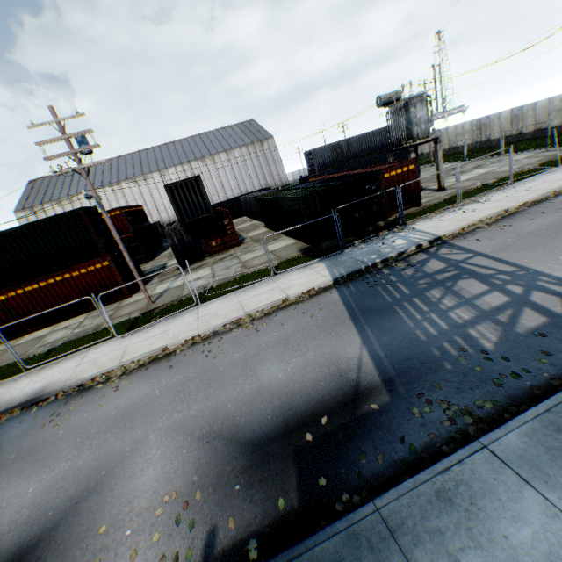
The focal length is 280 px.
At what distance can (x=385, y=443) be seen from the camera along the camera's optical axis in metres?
4.86

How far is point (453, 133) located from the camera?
38750 mm

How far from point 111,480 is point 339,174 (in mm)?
24895

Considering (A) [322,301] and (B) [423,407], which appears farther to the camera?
(A) [322,301]

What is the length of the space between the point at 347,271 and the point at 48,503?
35.6 feet

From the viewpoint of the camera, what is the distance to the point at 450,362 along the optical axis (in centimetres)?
608

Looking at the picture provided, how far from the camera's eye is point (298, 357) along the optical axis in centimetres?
776

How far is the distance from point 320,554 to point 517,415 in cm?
377

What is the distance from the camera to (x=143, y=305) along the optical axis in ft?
52.3

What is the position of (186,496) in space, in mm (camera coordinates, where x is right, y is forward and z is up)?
(-1691, 5035, -3863)

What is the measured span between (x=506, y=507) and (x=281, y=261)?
1350 centimetres

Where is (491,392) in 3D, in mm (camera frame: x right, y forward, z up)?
(3871, 5172, -2045)

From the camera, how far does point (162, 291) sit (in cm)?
1748

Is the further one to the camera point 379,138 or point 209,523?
point 379,138

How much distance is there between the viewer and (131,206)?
31969 mm

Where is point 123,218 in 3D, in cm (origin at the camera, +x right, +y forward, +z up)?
(-1550, 2764, 618)

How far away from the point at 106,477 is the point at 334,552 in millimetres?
5008

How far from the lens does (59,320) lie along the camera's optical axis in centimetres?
1756

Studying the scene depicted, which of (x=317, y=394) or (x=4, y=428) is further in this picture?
(x=4, y=428)

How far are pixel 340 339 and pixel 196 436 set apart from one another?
14.3 feet

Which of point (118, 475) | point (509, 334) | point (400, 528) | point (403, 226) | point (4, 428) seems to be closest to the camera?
point (400, 528)

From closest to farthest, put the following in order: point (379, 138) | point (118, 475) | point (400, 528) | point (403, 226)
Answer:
1. point (400, 528)
2. point (118, 475)
3. point (403, 226)
4. point (379, 138)

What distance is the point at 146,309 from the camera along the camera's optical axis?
1505cm
